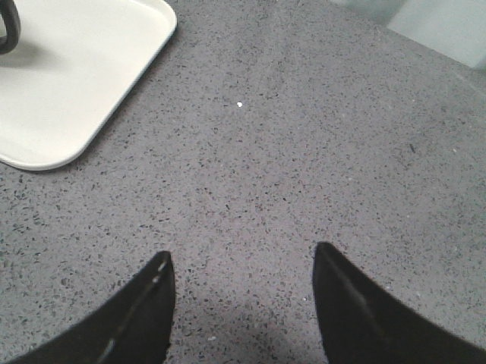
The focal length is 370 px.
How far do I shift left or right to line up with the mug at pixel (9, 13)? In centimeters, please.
16.2 centimeters left to line up with the mug at pixel (9, 13).
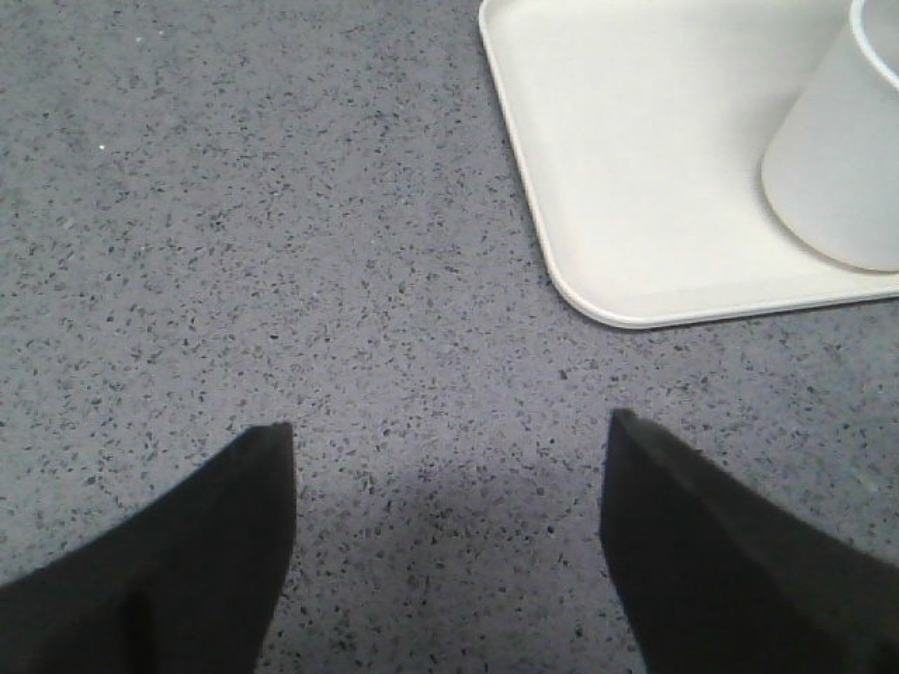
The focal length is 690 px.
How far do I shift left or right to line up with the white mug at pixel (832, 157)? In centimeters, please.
14.9 centimeters right to line up with the white mug at pixel (832, 157).
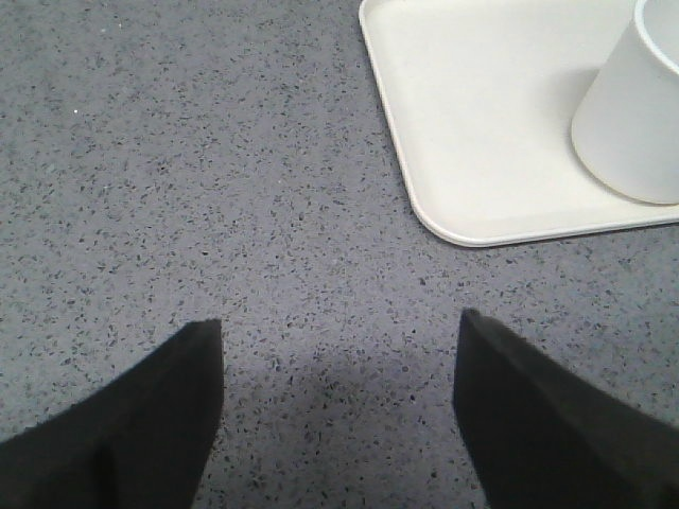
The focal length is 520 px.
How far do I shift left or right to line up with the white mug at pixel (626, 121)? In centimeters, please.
14.9 centimeters right to line up with the white mug at pixel (626, 121).
